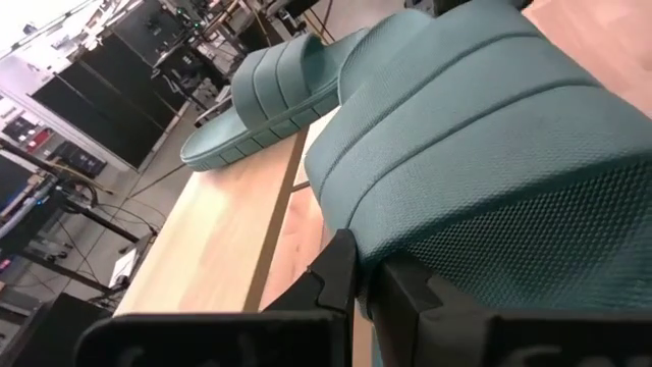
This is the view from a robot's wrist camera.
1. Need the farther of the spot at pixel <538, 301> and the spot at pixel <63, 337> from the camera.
the spot at pixel <63, 337>
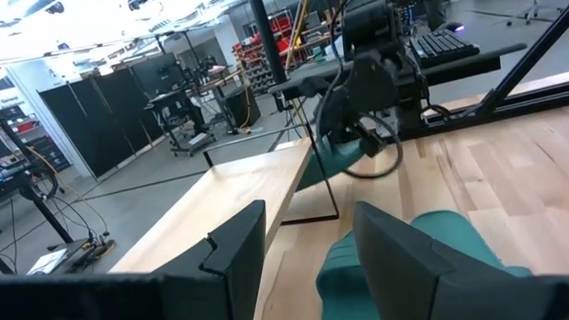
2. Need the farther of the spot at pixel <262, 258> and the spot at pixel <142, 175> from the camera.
the spot at pixel <142, 175>
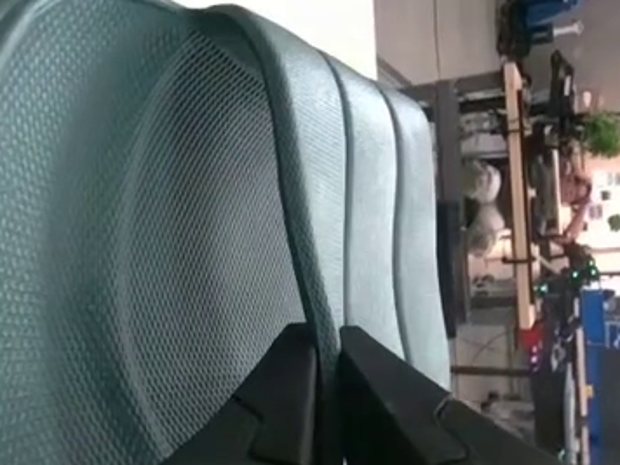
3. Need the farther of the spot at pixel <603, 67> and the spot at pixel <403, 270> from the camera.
the spot at pixel <603, 67>
